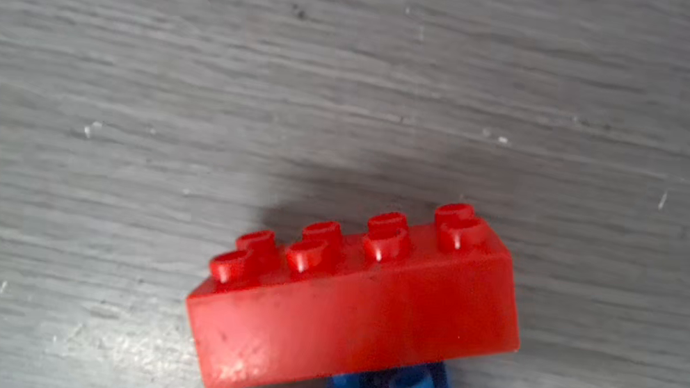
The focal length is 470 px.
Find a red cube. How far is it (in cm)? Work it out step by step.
Position in the image: (398, 295)
Endpoints: (190, 317), (512, 273)
Apparent span = √((512 − 190)² + (317 − 273)²) = 325 px
Physical span ≈ 6.4 cm
Distance = focal length × physical span ÷ apparent span = 470 × 6.4 ÷ 325 = 9.3 cm
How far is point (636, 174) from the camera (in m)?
0.116
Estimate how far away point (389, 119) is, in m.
0.114
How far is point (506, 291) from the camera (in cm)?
9.2
